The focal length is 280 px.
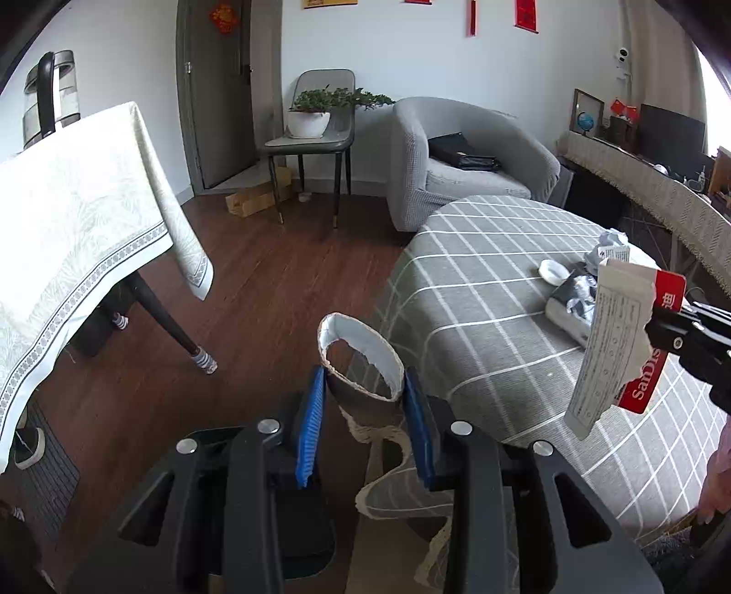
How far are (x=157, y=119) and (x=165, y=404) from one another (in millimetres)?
1889

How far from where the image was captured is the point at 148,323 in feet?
2.792

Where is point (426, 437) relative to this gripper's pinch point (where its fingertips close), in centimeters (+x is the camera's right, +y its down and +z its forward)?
(1.9, 0.6, -5.4)

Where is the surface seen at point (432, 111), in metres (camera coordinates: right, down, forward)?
(0.361, -0.993, 1.179)

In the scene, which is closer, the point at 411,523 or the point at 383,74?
the point at 411,523

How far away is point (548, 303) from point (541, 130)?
5.609 feet

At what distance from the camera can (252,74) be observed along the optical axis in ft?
6.081

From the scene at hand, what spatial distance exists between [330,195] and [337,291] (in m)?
0.956

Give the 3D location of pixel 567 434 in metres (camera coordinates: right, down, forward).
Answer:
(0.117, 0.075, 0.115)

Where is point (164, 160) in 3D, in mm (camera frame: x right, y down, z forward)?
(-1438, -1029, 1459)

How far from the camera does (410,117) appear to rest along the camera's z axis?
0.925 metres

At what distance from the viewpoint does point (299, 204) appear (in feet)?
5.257

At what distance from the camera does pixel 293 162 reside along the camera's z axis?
5.303ft

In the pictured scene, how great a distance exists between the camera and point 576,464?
0.328 feet

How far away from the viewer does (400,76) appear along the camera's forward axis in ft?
3.846

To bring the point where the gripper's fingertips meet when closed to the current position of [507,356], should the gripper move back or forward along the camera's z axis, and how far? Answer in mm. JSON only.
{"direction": "forward", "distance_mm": 29}

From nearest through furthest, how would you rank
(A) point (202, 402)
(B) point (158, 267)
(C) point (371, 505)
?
(C) point (371, 505) → (A) point (202, 402) → (B) point (158, 267)

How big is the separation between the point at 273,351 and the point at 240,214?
1.072 m

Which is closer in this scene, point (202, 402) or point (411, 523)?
point (411, 523)

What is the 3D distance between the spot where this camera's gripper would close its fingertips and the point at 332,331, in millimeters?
28

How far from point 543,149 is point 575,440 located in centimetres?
126.1

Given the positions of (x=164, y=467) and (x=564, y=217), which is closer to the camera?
(x=164, y=467)

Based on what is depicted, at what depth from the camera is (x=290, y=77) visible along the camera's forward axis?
4.062 feet

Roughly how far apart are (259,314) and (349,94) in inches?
45.20

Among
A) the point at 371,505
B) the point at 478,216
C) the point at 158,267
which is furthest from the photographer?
the point at 158,267

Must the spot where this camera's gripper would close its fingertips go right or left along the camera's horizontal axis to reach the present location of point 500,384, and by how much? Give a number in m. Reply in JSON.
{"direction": "right", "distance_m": 0.079}

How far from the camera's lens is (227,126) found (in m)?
1.908
